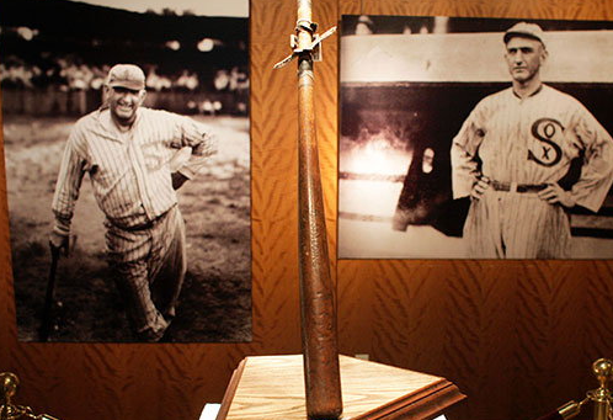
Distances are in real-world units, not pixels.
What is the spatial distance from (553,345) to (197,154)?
8.06 feet

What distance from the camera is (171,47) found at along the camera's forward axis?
105 inches

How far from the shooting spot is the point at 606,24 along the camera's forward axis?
8.63ft

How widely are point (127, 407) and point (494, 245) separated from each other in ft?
8.02

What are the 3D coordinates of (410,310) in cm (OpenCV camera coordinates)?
(64, 62, 275)

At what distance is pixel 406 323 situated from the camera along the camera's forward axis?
9.04 ft

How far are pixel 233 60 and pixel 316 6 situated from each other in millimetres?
571

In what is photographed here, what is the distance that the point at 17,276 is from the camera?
2776 millimetres

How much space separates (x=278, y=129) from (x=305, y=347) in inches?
70.2

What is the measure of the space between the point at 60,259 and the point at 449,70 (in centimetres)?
254

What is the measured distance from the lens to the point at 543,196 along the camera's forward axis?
8.79 feet

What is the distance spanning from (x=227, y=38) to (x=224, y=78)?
0.72 ft

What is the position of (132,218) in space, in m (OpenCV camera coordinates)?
(-1.01, 0.05, 2.71)

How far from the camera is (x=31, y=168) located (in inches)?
107

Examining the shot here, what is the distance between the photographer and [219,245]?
274 cm

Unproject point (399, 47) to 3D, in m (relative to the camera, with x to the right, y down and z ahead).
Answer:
(0.54, -0.93, 2.64)

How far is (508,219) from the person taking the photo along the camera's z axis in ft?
8.84

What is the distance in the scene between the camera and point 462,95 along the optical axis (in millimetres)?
2670
